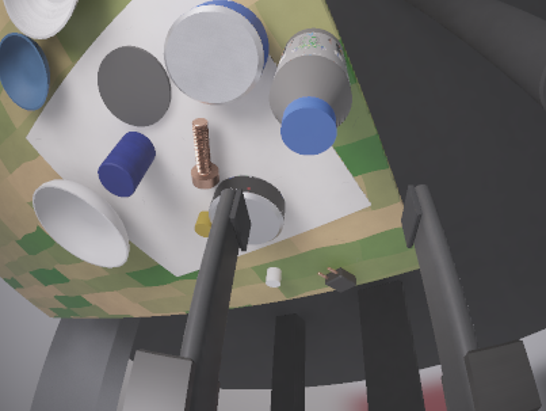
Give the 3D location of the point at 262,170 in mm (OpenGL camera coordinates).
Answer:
(-12, 38, -346)

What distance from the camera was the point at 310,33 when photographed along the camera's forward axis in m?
0.222

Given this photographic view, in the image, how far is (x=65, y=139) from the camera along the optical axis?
35.1cm

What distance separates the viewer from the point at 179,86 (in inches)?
9.77

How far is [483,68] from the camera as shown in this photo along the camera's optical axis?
999 mm

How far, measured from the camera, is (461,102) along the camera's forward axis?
3.684ft

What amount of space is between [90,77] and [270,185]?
0.231 meters

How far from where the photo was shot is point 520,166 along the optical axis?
1300 mm

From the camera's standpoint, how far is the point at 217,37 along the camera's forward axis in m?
0.216

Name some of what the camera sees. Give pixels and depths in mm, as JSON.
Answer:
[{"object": "coaster", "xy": [134, 86], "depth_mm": 286}, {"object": "bottle", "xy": [310, 91], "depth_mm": 167}, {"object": "can", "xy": [216, 52], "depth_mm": 224}, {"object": "cylinder", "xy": [126, 164], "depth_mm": 296}, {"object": "bolt", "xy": [203, 168], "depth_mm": 325}]

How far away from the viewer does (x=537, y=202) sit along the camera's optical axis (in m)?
1.463

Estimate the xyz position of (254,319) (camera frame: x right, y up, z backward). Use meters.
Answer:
(-0.188, -0.982, -2.682)
